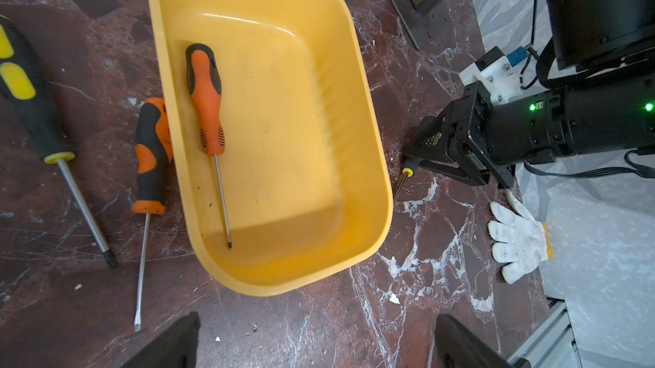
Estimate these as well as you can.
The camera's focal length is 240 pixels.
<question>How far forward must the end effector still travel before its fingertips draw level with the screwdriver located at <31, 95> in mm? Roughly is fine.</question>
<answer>92</answer>
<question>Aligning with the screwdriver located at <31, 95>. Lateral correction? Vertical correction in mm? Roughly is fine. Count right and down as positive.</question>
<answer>[-170, -70]</answer>
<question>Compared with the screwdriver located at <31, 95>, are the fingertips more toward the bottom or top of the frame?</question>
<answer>bottom</answer>
